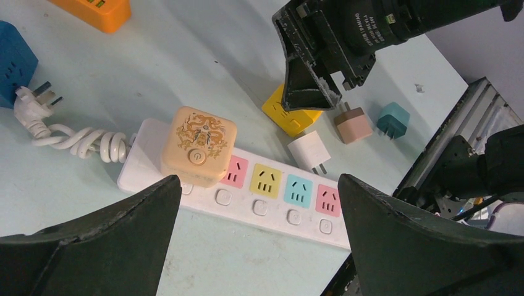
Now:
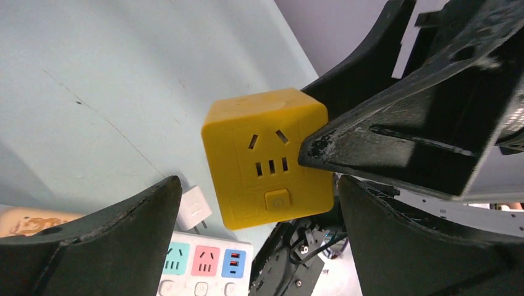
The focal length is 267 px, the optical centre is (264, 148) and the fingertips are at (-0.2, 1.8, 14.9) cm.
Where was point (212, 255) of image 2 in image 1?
[334, 196]
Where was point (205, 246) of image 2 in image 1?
[326, 186]
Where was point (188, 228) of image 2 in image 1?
[310, 167]
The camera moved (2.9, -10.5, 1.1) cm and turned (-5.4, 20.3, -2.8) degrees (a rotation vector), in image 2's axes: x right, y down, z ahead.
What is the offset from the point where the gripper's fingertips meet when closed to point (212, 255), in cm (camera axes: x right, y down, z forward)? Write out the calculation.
Same point in image 1: (334, 196)
Lens distortion: small
With the camera's turn undone = (334, 196) rotated by (5.4, -20.3, 2.8) degrees = (236, 170)
Parallax in y = 170 - 255 = -85 px
Pixels from centre = 170 - 148 = 22 px
Depth = (focal length * move down - pixels from centre * move ahead) / parallax = (267 * (-10.5) - 22 * 1.1) / (-85) = (-2803.5 - 24.2) / (-85) = -2827.7 / (-85) = 33.3 cm
Right of the camera = (x - centre x) * depth / focal length = (212 - 264) * 33.3 / 267 = -6.5 cm
Down from the camera = (y - centre y) * depth / focal length = (255 - 148) * 33.3 / 267 = 13.3 cm
Offset = (right, down, depth) - fingertips = (-6.5, 13.3, 33.3) - (-0.2, 1.8, 14.9) = (-6.3, 11.5, 18.4) cm
Between the fingers? no
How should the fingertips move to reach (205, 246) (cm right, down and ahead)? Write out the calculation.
Same point in image 1: (326, 186)
Lens distortion: small
With the camera's turn undone = (326, 186) rotated by (5.4, -20.3, 2.8) degrees = (229, 161)
Parallax in y = 161 - 246 = -85 px
Pixels from centre = 161 - 148 = 13 px
Depth = (focal length * move down - pixels from centre * move ahead) / parallax = (267 * (-10.5) - 13 * 1.1) / (-85) = (-2803.5 - 14.3) / (-85) = -2817.8 / (-85) = 33.2 cm
Right of the camera = (x - centre x) * depth / focal length = (205 - 264) * 33.2 / 267 = -7.3 cm
Down from the camera = (y - centre y) * depth / focal length = (246 - 148) * 33.2 / 267 = 12.2 cm
Offset = (right, down, depth) - fingertips = (-7.3, 12.2, 33.2) - (-0.2, 1.8, 14.9) = (-7.1, 10.4, 18.3) cm
Between the fingers? no
